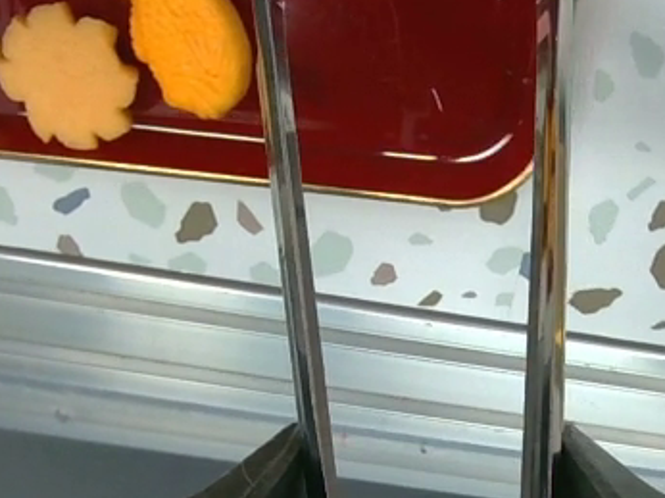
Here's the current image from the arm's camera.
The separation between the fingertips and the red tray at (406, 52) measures 6 inches.
